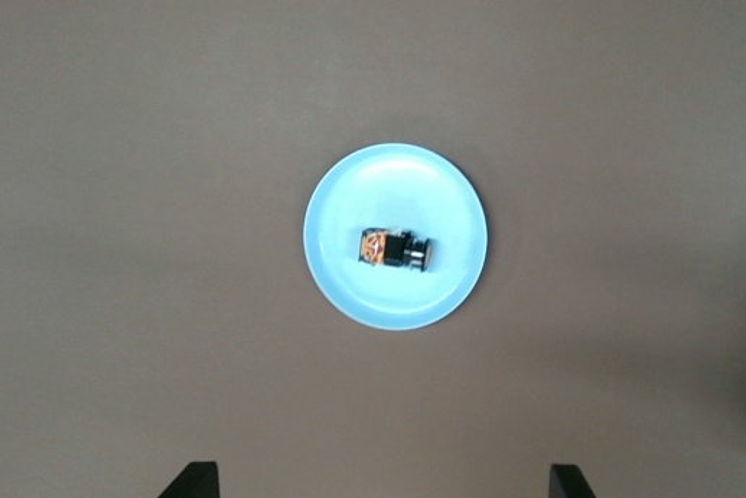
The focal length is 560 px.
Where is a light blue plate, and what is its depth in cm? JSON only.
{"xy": [388, 303], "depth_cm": 58.0}
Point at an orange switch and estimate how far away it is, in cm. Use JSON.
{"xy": [394, 250], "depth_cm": 54.2}
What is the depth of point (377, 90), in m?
0.549
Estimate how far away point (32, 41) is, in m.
0.598
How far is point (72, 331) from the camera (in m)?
0.655
